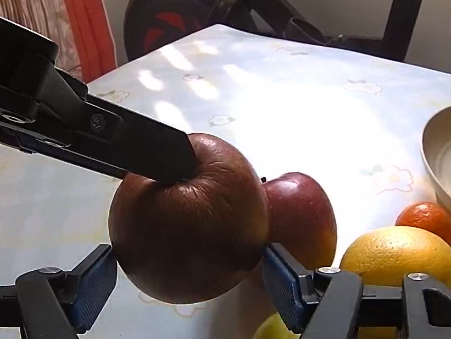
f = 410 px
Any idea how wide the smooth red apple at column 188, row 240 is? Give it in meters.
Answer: About 0.054 meters
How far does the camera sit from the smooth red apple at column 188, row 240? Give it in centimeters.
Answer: About 12.3 centimeters
